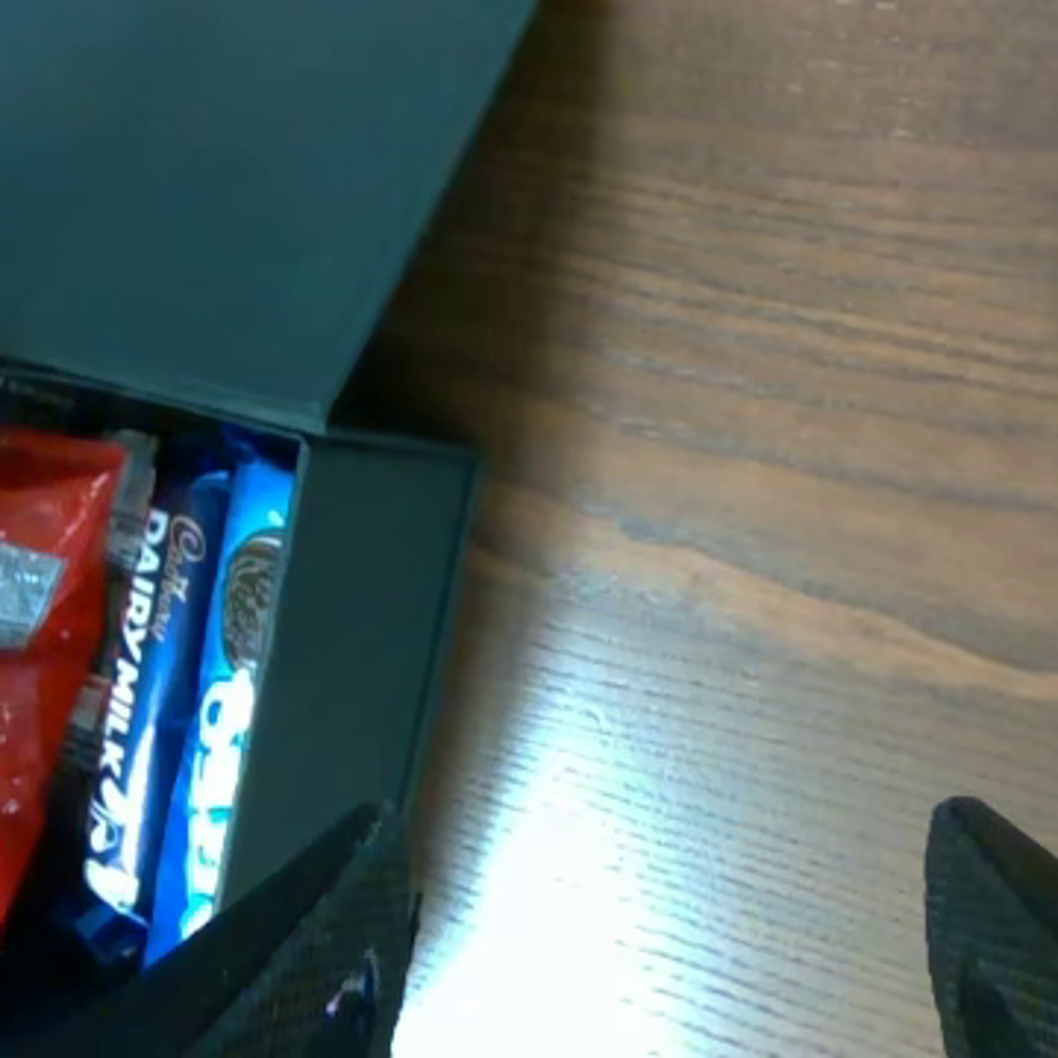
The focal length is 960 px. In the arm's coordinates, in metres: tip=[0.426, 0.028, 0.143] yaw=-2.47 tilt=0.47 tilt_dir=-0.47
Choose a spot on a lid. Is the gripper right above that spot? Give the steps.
Lid: pixel (107, 189)
Spot straight below the gripper: (783, 660)
Offset right in the image ≈ -0.148 m
Offset up in the image ≈ 0.109 m
Image right, in the arm's axes = (cos(yaw), sin(yaw)) = (cos(-2.47), sin(-2.47)) = (-0.783, -0.622)
Image up, in the arm's axes = (-sin(yaw), cos(yaw)) = (0.622, -0.783)
Move = offset right × image right + offset up × image up = -0.148 × (-0.783, -0.622) + 0.109 × (0.622, -0.783) = (0.184, 0.007) m
Goal = tip + move = (0.426, 0.028) + (0.184, 0.007) = (0.610, 0.035) m
Distance to move = √(0.184² + 0.007²) = 0.184 m
Lined up (within 0.02 m)? 0.184 ≥ 0.02, so no
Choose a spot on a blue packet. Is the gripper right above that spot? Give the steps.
Blue packet: pixel (177, 559)
Spot straight below the gripper: (783, 660)
Offset right in the image ≈ -0.152 m
Offset up in the image ≈ 0.024 m
Image right, in the arm's axes = (cos(yaw), sin(yaw)) = (cos(-2.47), sin(-2.47)) = (-0.783, -0.622)
Image up, in the arm's axes = (-sin(yaw), cos(yaw)) = (0.622, -0.783)
Move = offset right × image right + offset up × image up = -0.152 × (-0.783, -0.622) + 0.024 × (0.622, -0.783) = (0.134, 0.076) m
Goal = tip + move = (0.426, 0.028) + (0.134, 0.076) = (0.560, 0.104) m
Distance to move = √(0.134² + 0.076²) = 0.154 m
Lined up (within 0.02 m)? 0.154 ≥ 0.02, so no
